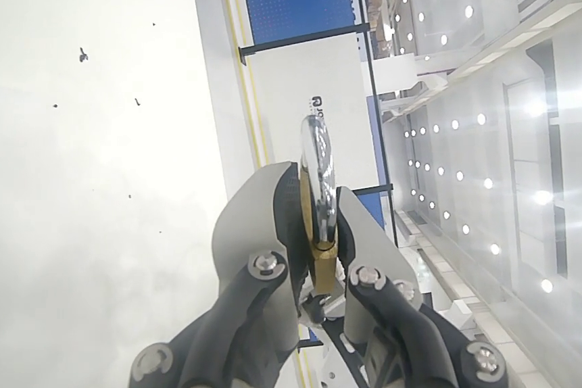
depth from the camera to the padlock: 11.2 cm.
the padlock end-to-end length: 6.7 cm.
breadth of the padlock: 1.2 cm.
